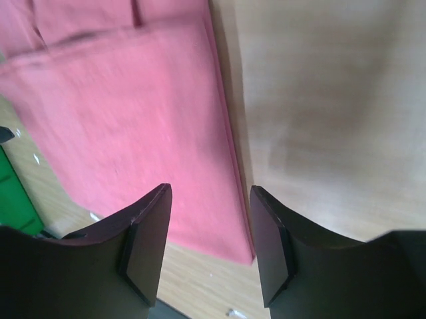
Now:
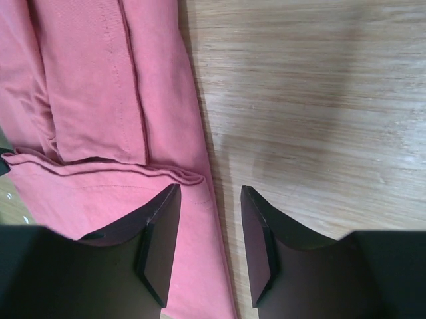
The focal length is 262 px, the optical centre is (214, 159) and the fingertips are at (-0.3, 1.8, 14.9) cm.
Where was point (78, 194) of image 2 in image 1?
[68, 93]
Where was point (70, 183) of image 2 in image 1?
[57, 76]
